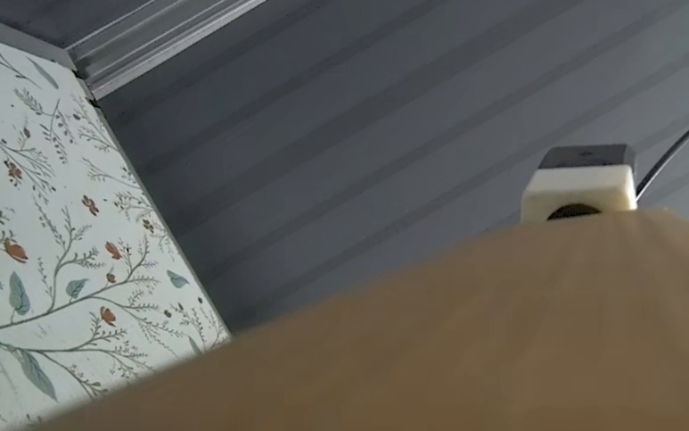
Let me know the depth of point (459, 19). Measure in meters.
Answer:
Roughly 0.707 meters.
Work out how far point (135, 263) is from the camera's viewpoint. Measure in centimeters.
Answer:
Roughly 59.7 centimeters.
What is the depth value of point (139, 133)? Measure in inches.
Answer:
Roughly 30.9 inches.
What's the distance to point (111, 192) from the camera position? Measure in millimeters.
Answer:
Roughly 634 millimeters.
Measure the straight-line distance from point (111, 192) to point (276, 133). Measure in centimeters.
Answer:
Roughly 19.0 centimeters.
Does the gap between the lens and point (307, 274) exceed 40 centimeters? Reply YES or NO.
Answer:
YES.
